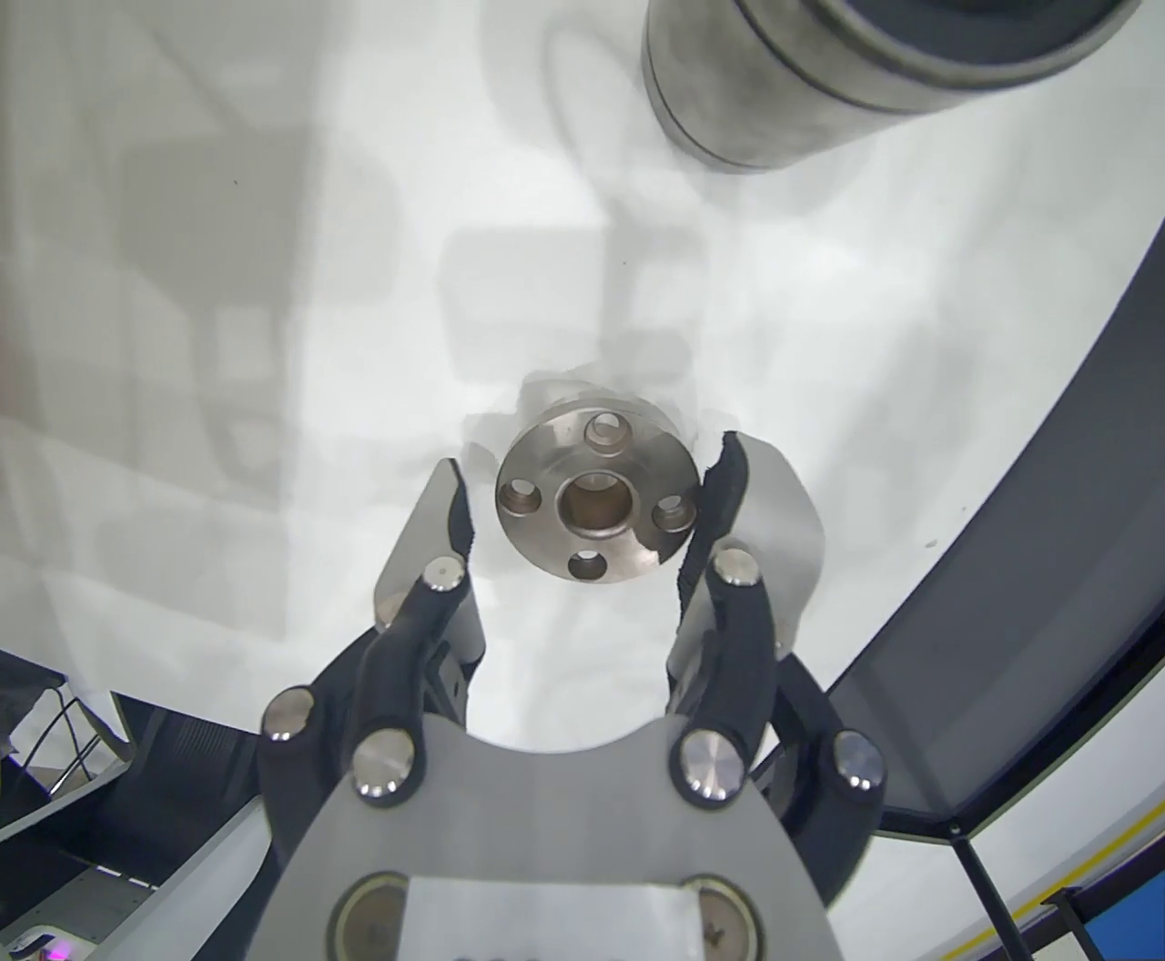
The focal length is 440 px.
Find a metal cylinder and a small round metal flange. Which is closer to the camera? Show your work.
Metal cylinder: pixel (818, 83), depth ~ 4.7 cm
Small round metal flange: pixel (597, 503), depth ~ 11.9 cm
Depths: 4.7 < 11.9
Closer: metal cylinder
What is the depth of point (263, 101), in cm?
9.6
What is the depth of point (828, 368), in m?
0.117
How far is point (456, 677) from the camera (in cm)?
8.6
